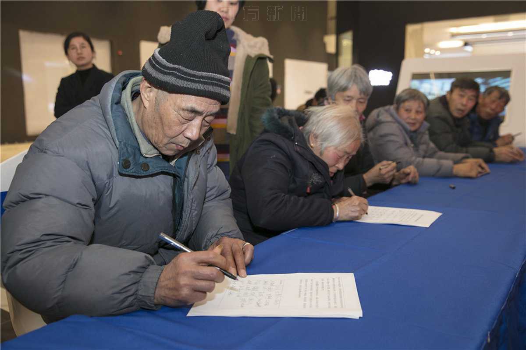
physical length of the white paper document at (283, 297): 1 foot.
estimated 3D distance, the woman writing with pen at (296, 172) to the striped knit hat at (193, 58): 2 feet.
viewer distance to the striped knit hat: 4 feet.
